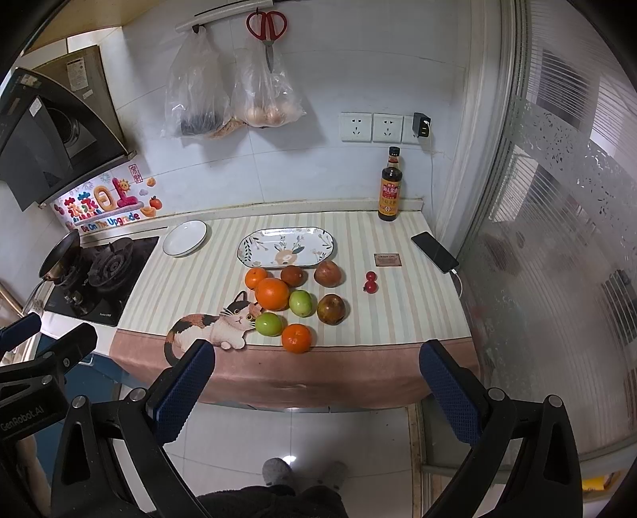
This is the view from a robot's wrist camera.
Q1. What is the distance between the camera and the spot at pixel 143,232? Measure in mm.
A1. 839 millimetres.

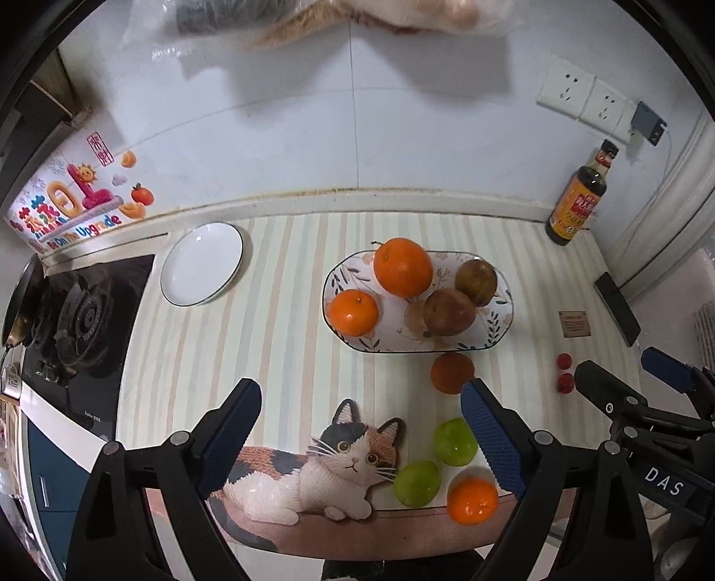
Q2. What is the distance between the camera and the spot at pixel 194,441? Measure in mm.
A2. 67 millimetres.

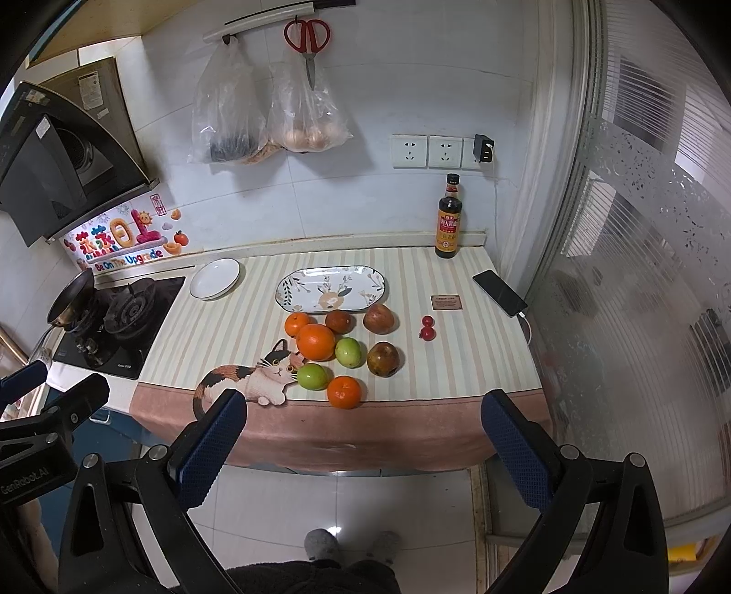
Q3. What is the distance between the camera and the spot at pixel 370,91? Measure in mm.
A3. 490 millimetres.

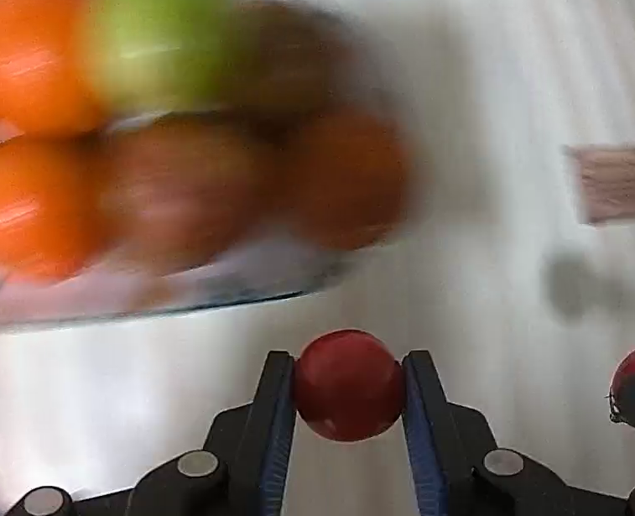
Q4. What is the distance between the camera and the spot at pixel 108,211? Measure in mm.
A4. 186 millimetres.

